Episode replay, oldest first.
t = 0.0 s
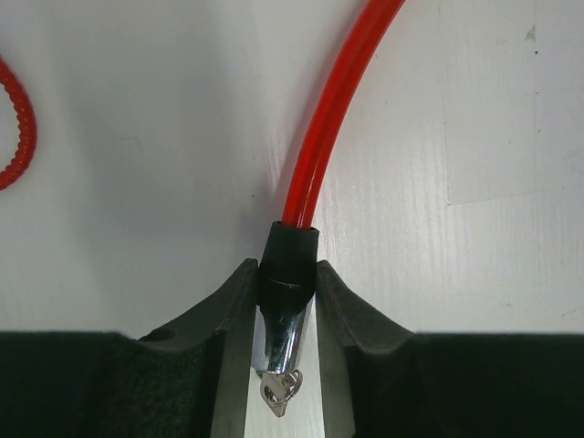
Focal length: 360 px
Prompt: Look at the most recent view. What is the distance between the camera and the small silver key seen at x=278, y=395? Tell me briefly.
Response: 16.0 cm or so.

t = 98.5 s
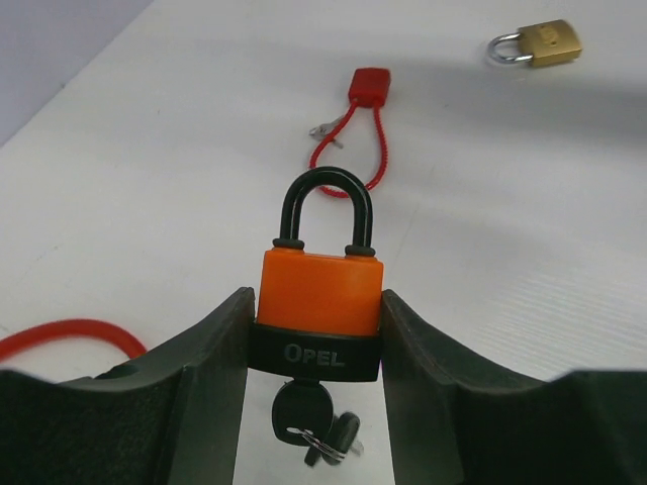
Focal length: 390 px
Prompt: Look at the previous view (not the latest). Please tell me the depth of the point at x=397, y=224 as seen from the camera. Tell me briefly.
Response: 17.0 cm from the camera.

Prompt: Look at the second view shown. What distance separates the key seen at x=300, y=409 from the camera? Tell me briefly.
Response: Roughly 13.2 cm from the viewpoint.

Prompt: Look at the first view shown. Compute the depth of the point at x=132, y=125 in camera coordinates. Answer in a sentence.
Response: The point at x=132, y=125 sits about 14.4 cm away.

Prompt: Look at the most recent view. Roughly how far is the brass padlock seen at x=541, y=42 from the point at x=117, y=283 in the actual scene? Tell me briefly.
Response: roughly 41.1 cm

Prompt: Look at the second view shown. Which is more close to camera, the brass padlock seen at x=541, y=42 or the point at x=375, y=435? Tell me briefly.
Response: The point at x=375, y=435.

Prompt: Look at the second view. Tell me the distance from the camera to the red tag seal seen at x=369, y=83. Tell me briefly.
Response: Somewhere near 34.8 cm.

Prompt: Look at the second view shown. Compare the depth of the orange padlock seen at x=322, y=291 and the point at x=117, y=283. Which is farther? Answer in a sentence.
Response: It's the point at x=117, y=283.

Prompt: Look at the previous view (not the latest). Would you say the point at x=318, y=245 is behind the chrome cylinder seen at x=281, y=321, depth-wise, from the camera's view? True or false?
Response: True.

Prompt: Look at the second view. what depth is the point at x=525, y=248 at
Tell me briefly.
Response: Around 26.3 cm.

